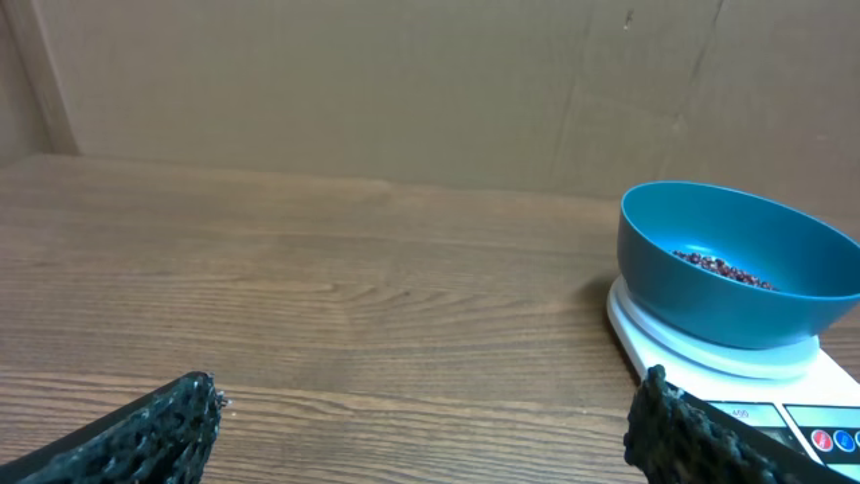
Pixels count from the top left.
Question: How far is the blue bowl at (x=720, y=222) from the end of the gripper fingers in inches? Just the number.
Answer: 15.8

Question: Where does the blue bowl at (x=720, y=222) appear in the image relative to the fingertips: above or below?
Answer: above

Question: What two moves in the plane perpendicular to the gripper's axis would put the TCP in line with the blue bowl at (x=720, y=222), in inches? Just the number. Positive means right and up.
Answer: 10.3, -3.3

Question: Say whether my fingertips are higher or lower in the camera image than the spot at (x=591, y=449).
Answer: higher

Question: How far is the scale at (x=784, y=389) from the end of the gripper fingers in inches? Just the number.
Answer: 12.6

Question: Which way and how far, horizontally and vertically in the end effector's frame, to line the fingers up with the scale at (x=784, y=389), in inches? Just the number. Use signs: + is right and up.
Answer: 9.5, -5.8

